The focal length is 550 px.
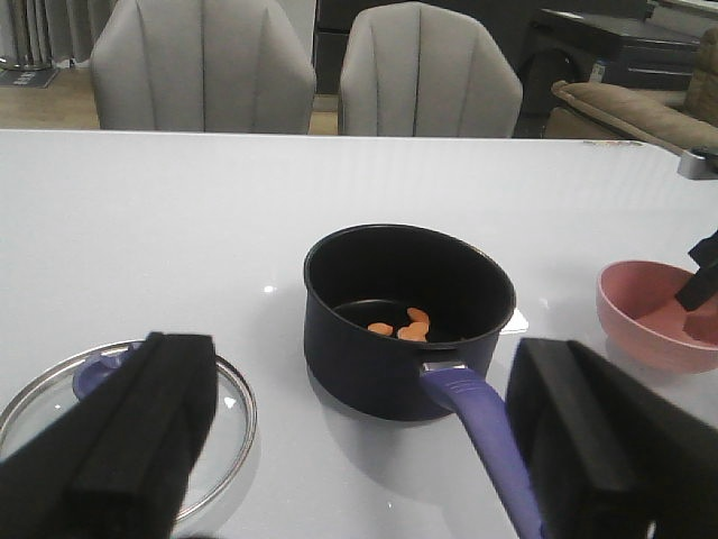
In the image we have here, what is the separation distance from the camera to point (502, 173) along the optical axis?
2.915 feet

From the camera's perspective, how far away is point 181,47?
1.194 meters

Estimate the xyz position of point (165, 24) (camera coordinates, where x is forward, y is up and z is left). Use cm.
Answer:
(116.6, 46.5, 40.6)

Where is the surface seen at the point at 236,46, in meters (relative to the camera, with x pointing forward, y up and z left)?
(1.222, 0.439, 0.271)

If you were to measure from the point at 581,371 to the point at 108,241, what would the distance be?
1.906ft

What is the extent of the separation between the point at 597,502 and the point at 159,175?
73.8 centimetres

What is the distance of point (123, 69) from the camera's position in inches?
43.59

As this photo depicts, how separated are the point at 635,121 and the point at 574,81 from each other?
0.488 m

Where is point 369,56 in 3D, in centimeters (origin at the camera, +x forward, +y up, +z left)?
(126.5, 43.3, -2.3)

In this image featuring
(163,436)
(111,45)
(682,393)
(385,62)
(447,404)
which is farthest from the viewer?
(385,62)

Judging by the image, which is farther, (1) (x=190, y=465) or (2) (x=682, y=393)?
(2) (x=682, y=393)

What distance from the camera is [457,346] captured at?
1.242ft

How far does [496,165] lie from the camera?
0.914 meters

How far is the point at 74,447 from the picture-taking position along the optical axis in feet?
0.248

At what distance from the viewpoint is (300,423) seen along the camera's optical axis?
0.416 m

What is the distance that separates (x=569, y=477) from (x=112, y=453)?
0.065m

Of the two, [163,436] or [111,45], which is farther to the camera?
[111,45]

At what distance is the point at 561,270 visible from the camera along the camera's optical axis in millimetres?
644

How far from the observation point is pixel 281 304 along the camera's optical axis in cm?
53.0

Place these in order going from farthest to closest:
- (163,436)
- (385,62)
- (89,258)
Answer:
(385,62), (89,258), (163,436)

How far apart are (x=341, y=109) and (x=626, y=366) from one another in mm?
890

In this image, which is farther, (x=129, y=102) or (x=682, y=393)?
(x=129, y=102)

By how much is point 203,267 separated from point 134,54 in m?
0.747
